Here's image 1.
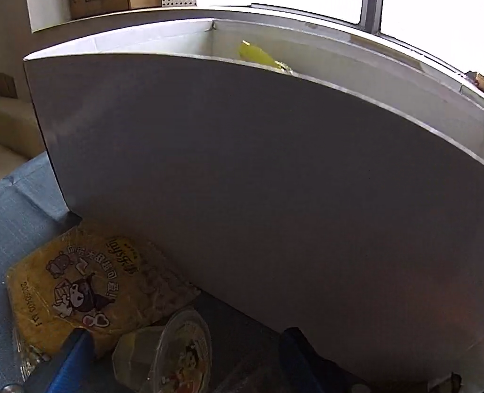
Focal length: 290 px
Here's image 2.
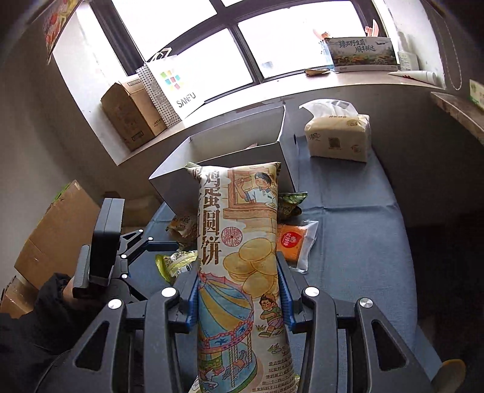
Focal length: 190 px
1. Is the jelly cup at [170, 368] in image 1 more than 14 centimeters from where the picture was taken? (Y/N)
N
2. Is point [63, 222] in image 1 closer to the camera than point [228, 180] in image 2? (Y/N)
N
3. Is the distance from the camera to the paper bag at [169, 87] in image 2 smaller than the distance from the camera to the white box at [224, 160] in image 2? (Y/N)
N
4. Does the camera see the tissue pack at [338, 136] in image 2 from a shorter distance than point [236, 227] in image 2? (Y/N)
N
